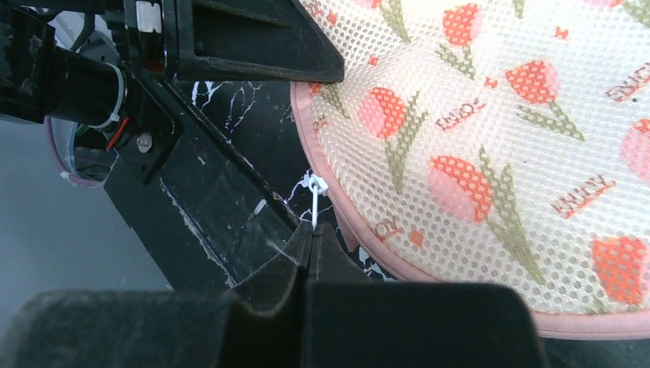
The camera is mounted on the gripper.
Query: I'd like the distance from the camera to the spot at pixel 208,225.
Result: ~300 millimetres
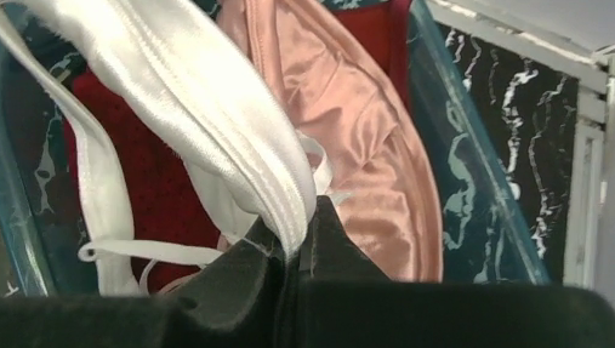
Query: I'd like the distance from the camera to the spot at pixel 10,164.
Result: ~236 millimetres
